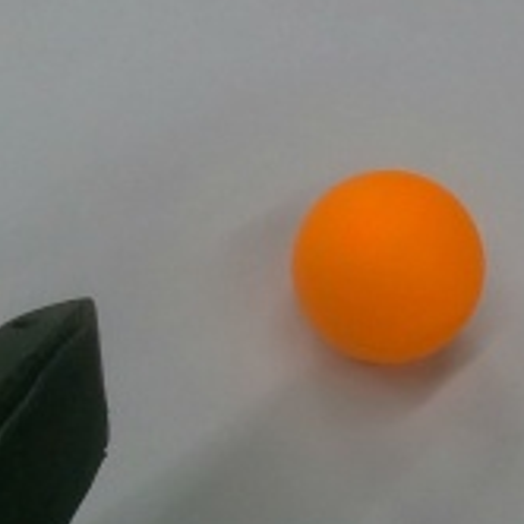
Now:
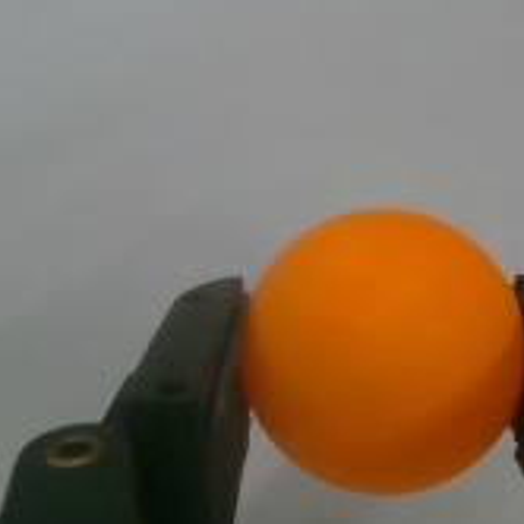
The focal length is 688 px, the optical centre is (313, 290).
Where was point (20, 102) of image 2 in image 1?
out of view
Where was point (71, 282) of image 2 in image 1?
out of view
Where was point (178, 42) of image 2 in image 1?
[176, 167]
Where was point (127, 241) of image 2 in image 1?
hidden
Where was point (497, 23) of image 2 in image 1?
out of view
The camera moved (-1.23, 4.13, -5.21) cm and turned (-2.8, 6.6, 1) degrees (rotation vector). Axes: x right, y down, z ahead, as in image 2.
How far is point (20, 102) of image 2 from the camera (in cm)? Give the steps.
Same point in image 1: out of view, so can't triangulate
Depth by eye ≈ 19.7 cm
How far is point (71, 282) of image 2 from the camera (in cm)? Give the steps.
Same point in image 1: out of view, so can't triangulate
Depth by eye ≈ 17.1 cm
